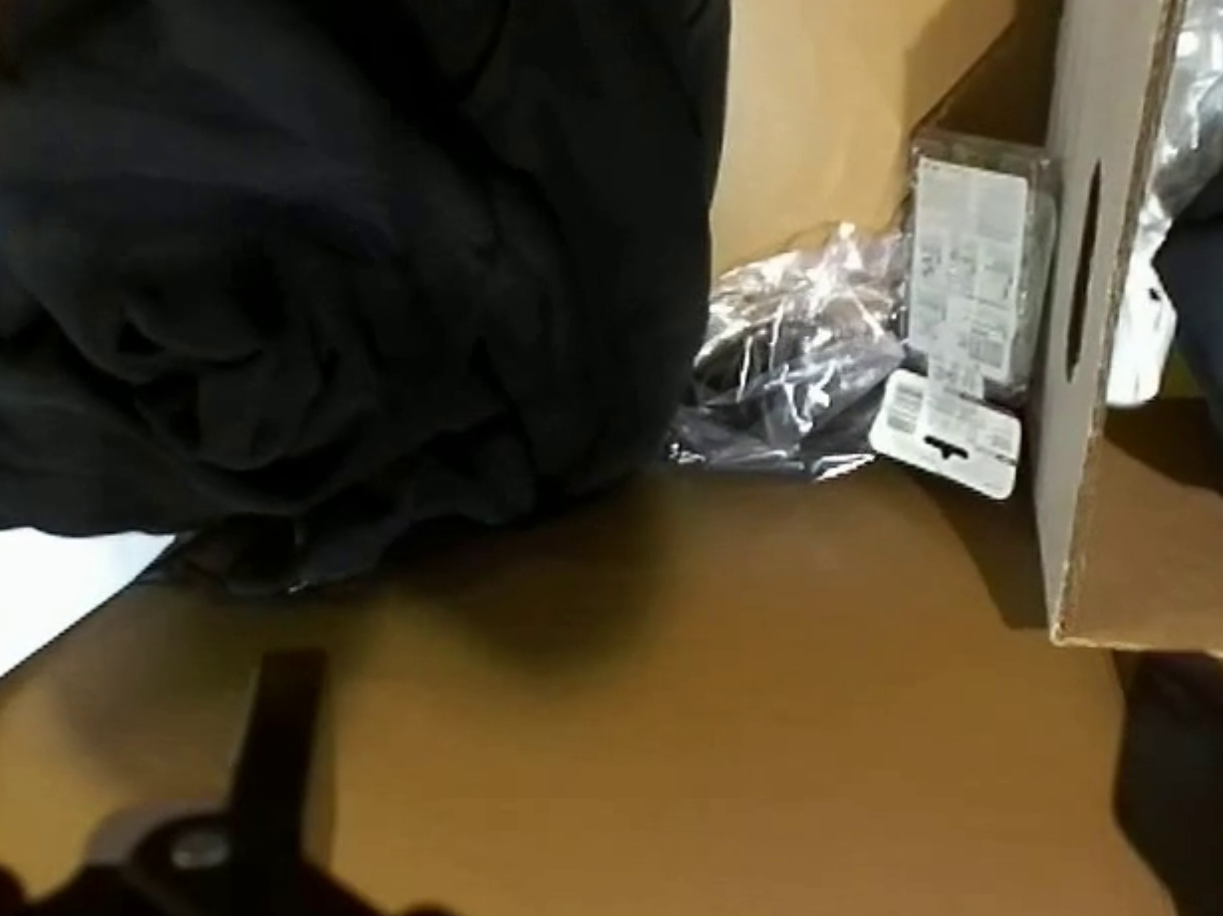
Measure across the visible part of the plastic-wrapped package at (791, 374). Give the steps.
Physical size: about 13.6 cm
Edges: (763, 472), (835, 229)
Size in pixels = sqrt((835 - 763)^2 + (472 - 229)^2) = 253 px
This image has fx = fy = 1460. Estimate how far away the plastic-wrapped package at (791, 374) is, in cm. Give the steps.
Distance from the camera = focal length * physical size / size in pixels = 1460 * 13.6 / 253 = 78.5 cm
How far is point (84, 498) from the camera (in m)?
0.631
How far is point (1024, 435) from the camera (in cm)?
75.9
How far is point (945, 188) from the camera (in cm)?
74.1
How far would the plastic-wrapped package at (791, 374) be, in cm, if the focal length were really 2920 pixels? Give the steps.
Distance from the camera = focal length * physical size / size in pixels = 2920 * 13.6 / 253 = 157.0 cm
